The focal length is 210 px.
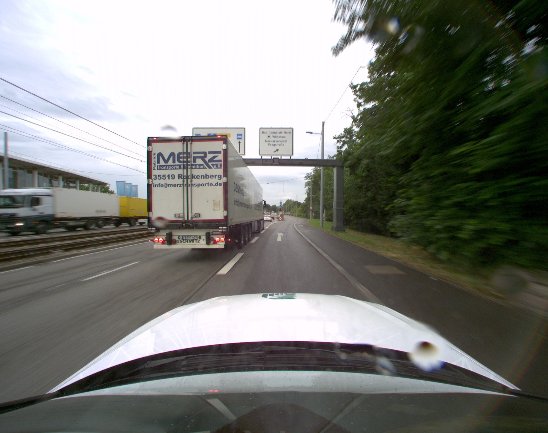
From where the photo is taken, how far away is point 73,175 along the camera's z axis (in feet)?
128

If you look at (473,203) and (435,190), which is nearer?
(473,203)

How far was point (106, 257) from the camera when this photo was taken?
7.98 metres

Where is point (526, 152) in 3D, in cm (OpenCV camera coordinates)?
(375, -93, 306)

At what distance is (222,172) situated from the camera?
6.05 m

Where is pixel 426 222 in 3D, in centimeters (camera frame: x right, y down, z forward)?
(371, 13, 506)

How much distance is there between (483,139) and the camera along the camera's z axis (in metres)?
3.15

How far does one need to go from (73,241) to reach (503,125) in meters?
16.3

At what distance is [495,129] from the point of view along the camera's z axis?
10.3ft

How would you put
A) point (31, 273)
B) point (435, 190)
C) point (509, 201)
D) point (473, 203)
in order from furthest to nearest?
point (31, 273), point (435, 190), point (473, 203), point (509, 201)

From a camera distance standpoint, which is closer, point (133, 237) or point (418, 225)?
point (418, 225)

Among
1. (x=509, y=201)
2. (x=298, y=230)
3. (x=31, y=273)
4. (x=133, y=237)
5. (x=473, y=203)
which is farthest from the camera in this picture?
(x=298, y=230)

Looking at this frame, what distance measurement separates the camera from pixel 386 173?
1069cm

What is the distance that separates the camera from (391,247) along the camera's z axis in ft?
28.2

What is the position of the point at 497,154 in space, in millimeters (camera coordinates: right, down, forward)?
(3926, -1066, 3624)

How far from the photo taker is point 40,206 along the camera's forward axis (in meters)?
17.5

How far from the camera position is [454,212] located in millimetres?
4839

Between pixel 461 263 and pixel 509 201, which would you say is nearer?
pixel 509 201

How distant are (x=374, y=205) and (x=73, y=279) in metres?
14.5

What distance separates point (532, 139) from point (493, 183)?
954mm

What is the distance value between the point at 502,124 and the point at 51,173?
2091 inches

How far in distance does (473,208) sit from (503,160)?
53.9 inches

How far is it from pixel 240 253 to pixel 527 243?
741cm
